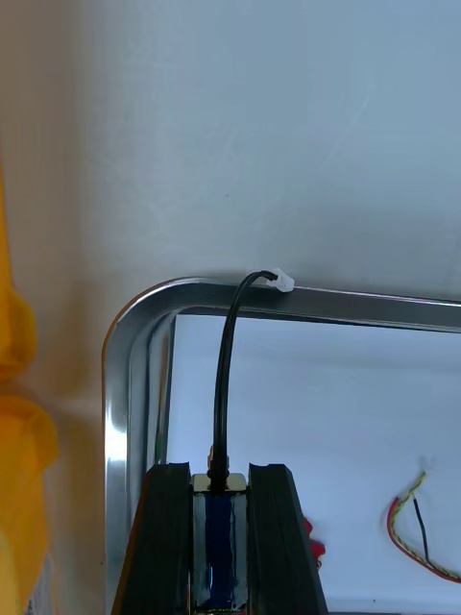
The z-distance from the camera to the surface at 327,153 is 0.158 meters.
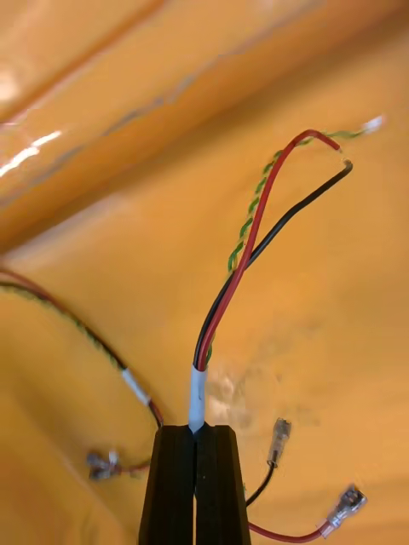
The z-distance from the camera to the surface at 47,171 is 0.094 meters.
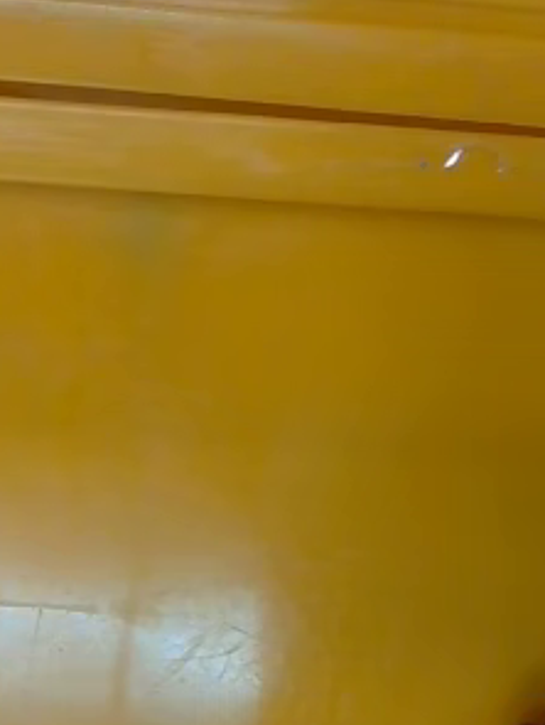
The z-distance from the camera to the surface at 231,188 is 0.177 meters.
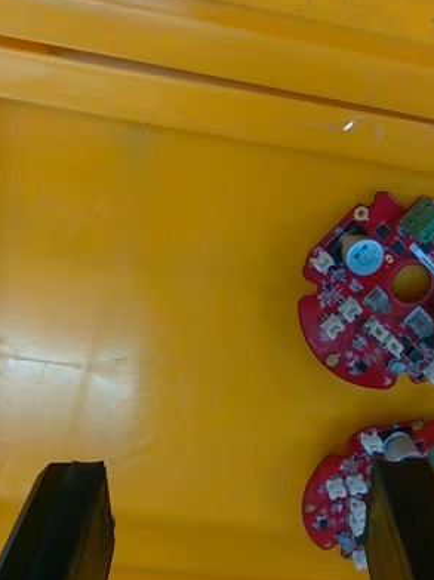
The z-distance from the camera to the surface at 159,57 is 0.162 meters.
